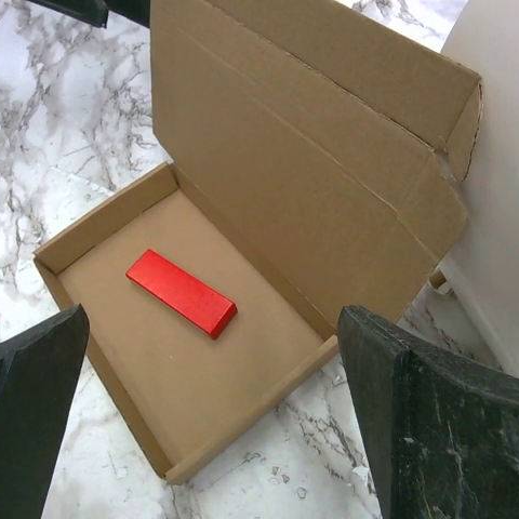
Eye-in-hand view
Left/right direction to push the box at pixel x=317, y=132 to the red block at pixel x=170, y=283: left.
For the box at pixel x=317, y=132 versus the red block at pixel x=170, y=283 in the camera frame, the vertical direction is up.
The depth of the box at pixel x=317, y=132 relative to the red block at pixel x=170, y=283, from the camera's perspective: closer.
